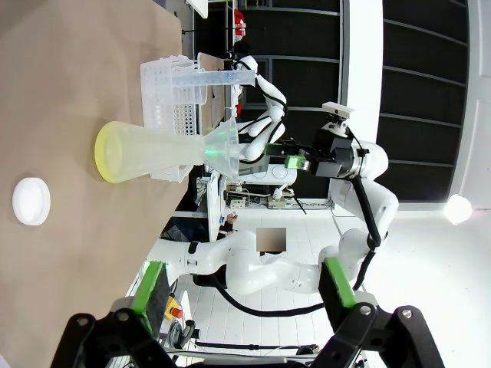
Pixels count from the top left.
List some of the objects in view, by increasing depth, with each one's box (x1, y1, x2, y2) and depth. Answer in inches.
white round lid: [12, 178, 51, 225]; 9.3 in
clear plastic funnel: [94, 121, 205, 183]; 15.8 in
white plastic basket: [140, 55, 206, 182]; 21.9 in
red emergency stop button: [170, 308, 183, 318]; 38.6 in

